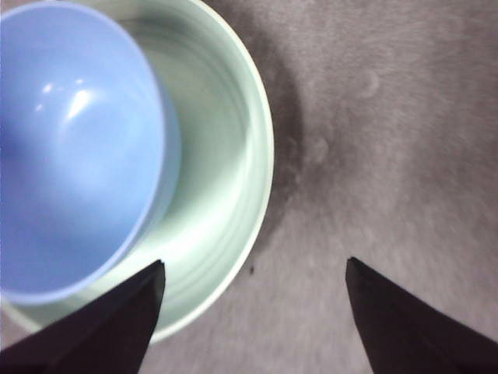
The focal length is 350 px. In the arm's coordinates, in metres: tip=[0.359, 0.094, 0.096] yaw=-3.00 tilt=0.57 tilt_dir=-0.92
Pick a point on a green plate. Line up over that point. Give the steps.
Green plate: at (205, 238)
Going straight down, the gripper lands at: (295, 255)
Offset right in the image ~ -0.050 m
Offset up in the image ~ 0.009 m
Image right, in the arm's axes = (cos(yaw), sin(yaw)) = (cos(-3.00), sin(-3.00)) = (-0.990, -0.141)
Image up, in the arm's axes = (-sin(yaw), cos(yaw)) = (0.141, -0.990)
Move = offset right * image right + offset up * image up = -0.050 * (-0.990, -0.141) + 0.009 * (0.141, -0.990) = (0.051, -0.002) m
New position = tip + move = (0.359, 0.094) + (0.051, -0.002) = (0.410, 0.092) m
Length of the move = sqrt(0.051**2 + (-0.002)**2) = 0.051 m
Lined up before moving (within 0.02 m)? 0.051 >= 0.02, so no
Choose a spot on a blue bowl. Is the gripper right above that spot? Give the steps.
Blue bowl: at (90, 136)
Going straight down, the gripper lands at: (295, 255)
Offset right in the image ~ -0.125 m
Offset up in the image ~ 0.070 m
Image right, in the arm's axes = (cos(yaw), sin(yaw)) = (cos(-3.00), sin(-3.00)) = (-0.990, -0.141)
Image up, in the arm's axes = (-sin(yaw), cos(yaw)) = (0.141, -0.990)
Move = offset right * image right + offset up * image up = -0.125 * (-0.990, -0.141) + 0.070 * (0.141, -0.990) = (0.134, -0.052) m
New position = tip + move = (0.359, 0.094) + (0.134, -0.052) = (0.493, 0.042) m
Length of the move = sqrt(0.134**2 + (-0.052)**2) = 0.144 m
Lined up (within 0.02 m)? 0.144 >= 0.02, so no
